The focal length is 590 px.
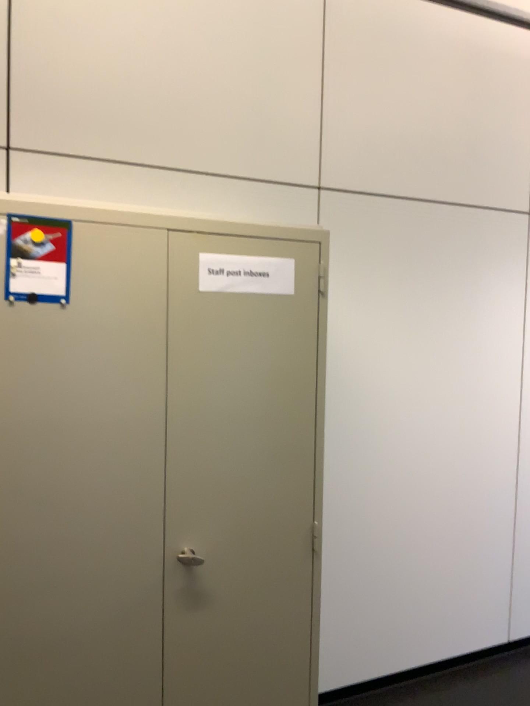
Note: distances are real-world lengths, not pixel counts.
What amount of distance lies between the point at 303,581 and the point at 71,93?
1.74 meters

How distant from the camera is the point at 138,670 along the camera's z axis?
163 cm

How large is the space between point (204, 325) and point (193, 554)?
25.5 inches

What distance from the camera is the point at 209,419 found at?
167 centimetres

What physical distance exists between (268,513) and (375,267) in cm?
118

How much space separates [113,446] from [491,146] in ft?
7.13

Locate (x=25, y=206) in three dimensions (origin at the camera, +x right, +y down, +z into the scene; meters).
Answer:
(-0.59, -0.34, 1.47)

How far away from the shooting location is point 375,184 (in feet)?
8.04

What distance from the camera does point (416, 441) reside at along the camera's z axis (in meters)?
2.62

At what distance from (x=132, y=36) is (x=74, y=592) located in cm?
176

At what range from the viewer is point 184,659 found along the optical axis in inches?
66.3

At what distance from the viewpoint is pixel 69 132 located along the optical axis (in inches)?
76.9

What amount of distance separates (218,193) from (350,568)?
162cm

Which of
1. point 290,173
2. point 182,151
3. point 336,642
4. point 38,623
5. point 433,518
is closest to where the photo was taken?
point 38,623

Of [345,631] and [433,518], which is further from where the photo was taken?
[433,518]

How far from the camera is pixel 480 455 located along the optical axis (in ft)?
9.10

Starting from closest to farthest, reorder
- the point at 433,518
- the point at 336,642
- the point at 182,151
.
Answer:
the point at 182,151, the point at 336,642, the point at 433,518

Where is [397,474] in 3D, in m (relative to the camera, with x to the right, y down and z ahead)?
(0.58, 0.56, 2.58)

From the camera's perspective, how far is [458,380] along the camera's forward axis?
106 inches

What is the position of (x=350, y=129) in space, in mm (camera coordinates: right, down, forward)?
(349, -869, 2385)

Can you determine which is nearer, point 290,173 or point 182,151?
point 182,151

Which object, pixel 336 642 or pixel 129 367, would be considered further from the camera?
pixel 336 642

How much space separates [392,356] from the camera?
8.32 ft
